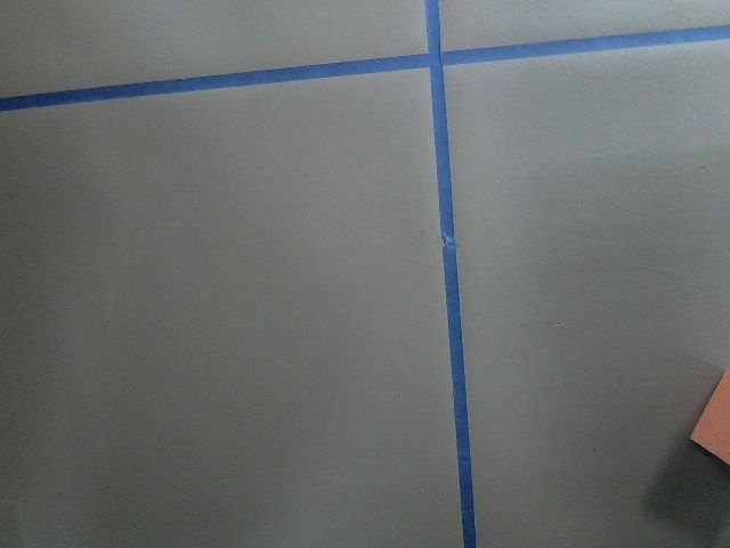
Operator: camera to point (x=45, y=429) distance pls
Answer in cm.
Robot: It's about 42.8 centimeters away.
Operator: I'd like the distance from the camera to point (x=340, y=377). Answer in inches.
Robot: The depth is 16.3 inches.
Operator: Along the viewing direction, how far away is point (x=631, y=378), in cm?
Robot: About 40.4 centimeters from the camera.
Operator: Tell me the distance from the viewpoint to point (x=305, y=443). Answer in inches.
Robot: 16.5 inches or so.
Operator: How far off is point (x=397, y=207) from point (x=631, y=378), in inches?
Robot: Roughly 8.7 inches in a straight line.
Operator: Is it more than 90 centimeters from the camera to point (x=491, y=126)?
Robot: No.
